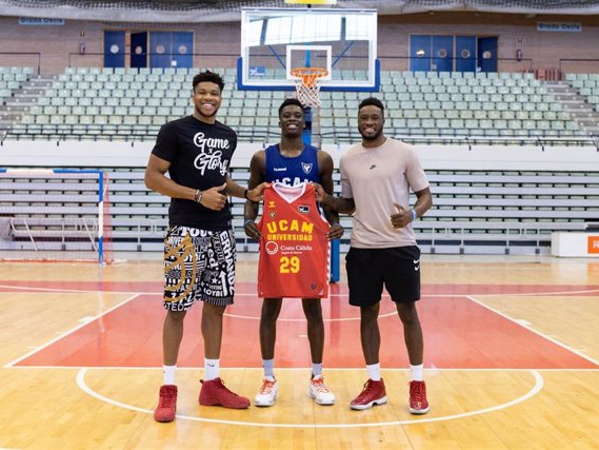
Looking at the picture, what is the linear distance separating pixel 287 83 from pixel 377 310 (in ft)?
19.9

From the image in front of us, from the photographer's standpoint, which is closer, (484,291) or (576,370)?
(576,370)

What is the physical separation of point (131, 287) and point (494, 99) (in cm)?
1264

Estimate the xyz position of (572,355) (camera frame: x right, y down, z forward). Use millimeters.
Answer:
(2045, 979, 5550)

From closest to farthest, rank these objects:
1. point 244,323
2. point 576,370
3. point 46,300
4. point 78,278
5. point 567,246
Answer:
point 576,370, point 244,323, point 46,300, point 78,278, point 567,246

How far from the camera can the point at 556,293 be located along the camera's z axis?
9684 mm

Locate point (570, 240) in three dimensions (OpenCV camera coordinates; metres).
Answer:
(5.85, 0.34, 16.01)

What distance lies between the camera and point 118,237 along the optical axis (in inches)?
661

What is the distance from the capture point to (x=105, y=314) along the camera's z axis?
747 centimetres

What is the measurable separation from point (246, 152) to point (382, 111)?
12584 mm

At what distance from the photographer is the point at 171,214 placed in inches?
158

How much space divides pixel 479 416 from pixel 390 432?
1.88 ft

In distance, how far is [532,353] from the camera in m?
5.63

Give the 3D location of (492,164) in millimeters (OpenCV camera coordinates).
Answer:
(4415, -1375, 16953)

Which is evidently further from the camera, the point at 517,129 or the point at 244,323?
the point at 517,129

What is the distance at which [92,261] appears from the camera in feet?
45.2

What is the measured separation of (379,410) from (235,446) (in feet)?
3.18

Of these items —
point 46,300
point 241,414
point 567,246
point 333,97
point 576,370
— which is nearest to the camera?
point 241,414

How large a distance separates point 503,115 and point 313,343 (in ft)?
51.5

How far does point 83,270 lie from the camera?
12315mm

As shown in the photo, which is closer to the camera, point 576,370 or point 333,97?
point 576,370

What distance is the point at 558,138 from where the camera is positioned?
17819 mm

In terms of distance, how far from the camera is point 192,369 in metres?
5.03
